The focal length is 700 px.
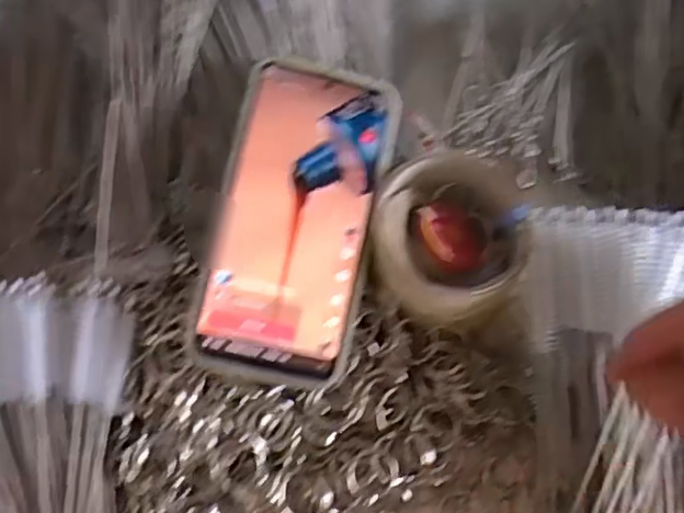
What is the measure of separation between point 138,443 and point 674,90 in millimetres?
368

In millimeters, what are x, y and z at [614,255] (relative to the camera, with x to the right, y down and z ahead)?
(125, 0, 316)

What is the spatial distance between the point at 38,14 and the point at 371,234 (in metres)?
0.22

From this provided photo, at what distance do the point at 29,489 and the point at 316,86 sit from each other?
24.6cm

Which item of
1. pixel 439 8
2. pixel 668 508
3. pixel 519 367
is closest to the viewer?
pixel 668 508

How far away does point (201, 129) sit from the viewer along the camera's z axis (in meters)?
0.38

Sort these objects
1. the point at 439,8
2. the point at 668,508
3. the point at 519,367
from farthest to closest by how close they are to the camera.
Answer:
the point at 439,8 > the point at 519,367 > the point at 668,508

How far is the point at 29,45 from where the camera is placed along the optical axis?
0.40 meters

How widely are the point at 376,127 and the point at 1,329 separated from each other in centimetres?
21.6

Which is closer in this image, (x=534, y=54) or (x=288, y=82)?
(x=288, y=82)

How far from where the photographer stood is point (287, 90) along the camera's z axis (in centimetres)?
36.7

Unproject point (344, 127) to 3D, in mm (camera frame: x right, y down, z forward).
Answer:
(2, -68, 370)

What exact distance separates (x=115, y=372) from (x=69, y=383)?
2.3 cm

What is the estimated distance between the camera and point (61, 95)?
0.40 m

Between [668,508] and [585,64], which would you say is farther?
[585,64]

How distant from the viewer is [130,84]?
14.83 inches

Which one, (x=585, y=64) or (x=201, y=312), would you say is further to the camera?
(x=585, y=64)

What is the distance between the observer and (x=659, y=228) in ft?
1.05

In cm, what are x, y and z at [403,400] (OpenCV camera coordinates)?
(3.3, 7.7, 37.2)

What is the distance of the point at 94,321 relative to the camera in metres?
0.35

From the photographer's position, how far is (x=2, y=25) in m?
0.40

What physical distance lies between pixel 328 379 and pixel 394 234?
82 mm

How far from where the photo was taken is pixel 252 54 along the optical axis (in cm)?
38.2
